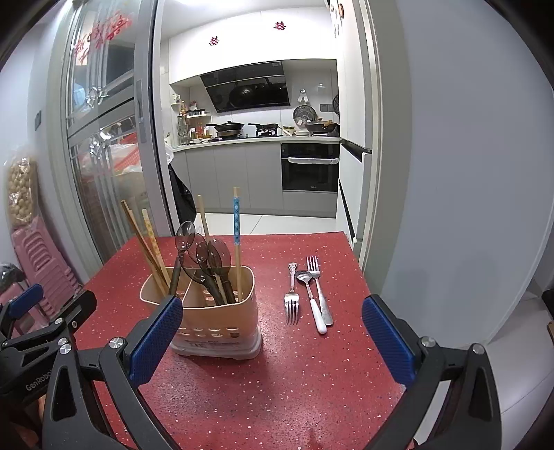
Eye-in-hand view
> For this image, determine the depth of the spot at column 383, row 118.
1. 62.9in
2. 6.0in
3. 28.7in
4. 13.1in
4. 13.1in
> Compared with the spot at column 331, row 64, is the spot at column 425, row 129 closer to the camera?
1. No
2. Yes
2. Yes
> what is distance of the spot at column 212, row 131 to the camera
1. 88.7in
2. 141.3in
1. 88.7in
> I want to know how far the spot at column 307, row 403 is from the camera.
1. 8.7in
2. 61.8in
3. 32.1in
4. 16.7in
1. 8.7in
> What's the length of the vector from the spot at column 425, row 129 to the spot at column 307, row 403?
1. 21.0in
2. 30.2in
1. 21.0in
